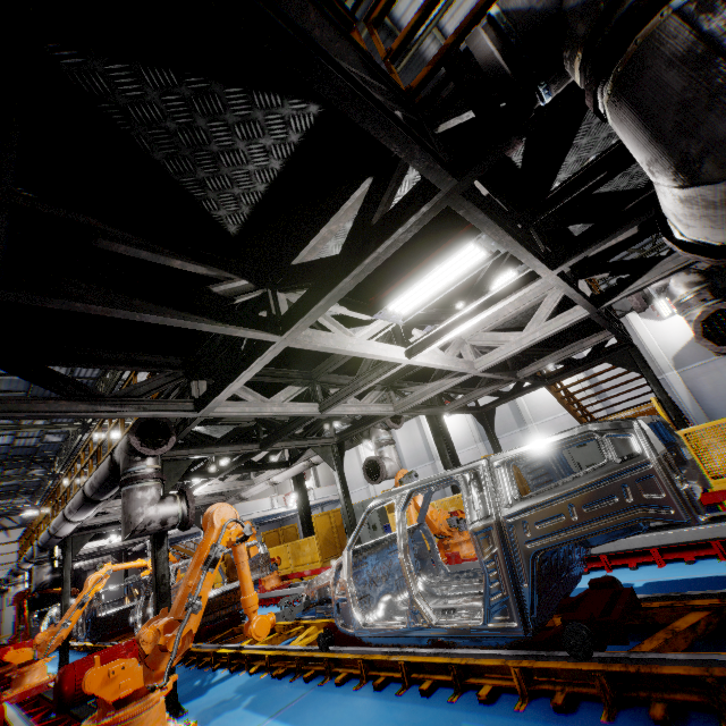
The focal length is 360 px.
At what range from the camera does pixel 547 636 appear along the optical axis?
10.1ft

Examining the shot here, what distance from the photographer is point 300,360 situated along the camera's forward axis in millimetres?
5906

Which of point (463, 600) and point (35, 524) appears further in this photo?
point (35, 524)

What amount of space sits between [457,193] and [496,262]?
2.08m

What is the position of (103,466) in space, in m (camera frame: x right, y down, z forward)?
(-4.11, 1.65, 5.75)

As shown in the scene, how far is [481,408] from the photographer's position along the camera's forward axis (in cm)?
1055

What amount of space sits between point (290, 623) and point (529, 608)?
5786 mm

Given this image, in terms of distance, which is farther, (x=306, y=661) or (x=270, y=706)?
(x=306, y=661)

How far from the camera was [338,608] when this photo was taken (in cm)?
430

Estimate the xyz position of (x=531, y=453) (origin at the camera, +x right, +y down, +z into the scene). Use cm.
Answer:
(141, 76, 304)

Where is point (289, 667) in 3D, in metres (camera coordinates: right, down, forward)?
(-1.02, 4.24, 5.05)

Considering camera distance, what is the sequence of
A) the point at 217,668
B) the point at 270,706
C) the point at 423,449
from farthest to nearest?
1. the point at 423,449
2. the point at 217,668
3. the point at 270,706

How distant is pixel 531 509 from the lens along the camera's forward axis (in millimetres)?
2879

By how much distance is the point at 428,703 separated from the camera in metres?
3.30

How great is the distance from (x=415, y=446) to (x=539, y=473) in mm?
27182

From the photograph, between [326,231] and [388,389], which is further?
[388,389]

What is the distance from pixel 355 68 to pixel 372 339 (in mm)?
2846

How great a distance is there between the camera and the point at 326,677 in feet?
14.6

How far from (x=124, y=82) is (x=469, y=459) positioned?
2848 cm

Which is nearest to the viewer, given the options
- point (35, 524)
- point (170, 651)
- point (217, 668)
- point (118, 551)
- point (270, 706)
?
point (170, 651)

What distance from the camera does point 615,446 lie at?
258 cm

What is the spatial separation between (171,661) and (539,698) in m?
3.13

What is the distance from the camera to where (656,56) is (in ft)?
3.96
